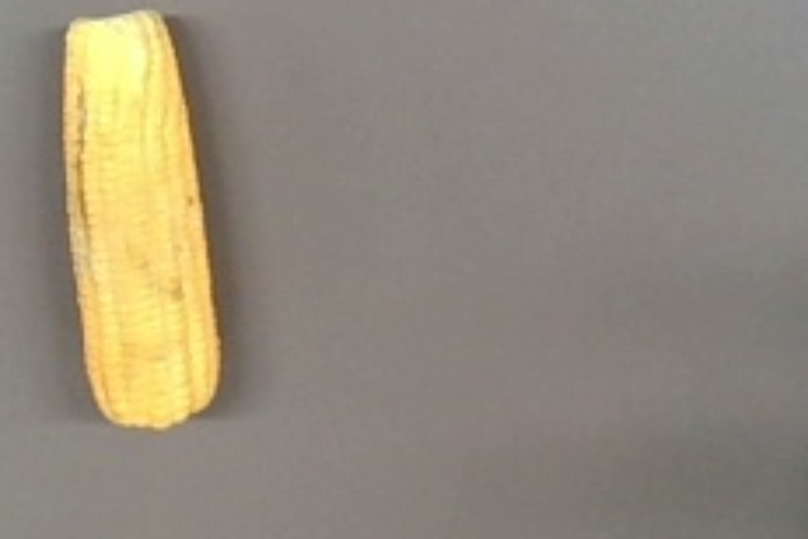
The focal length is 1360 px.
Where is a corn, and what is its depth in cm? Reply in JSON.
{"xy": [131, 166], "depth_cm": 49.0}
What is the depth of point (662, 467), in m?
0.559
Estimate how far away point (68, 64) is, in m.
0.495
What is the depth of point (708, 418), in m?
0.556
